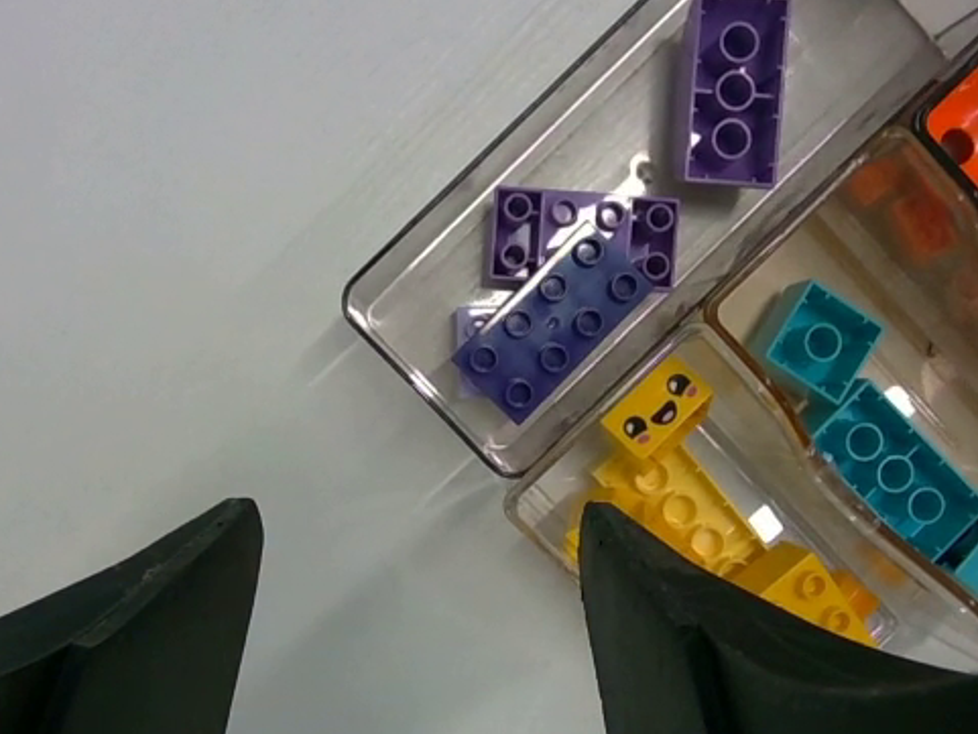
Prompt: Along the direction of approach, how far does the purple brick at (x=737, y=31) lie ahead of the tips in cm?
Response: 19.0 centimeters

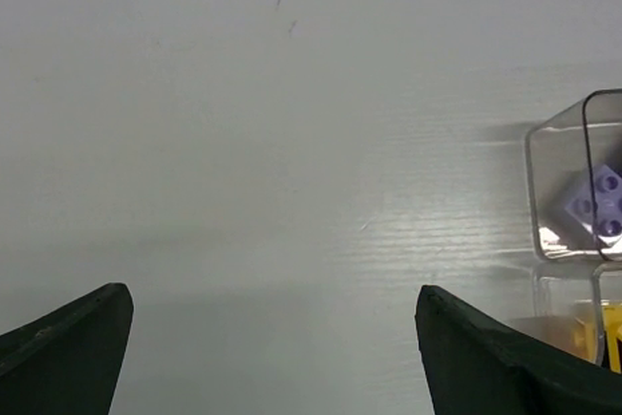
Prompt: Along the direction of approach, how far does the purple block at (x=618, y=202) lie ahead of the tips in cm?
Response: 9.9 centimeters

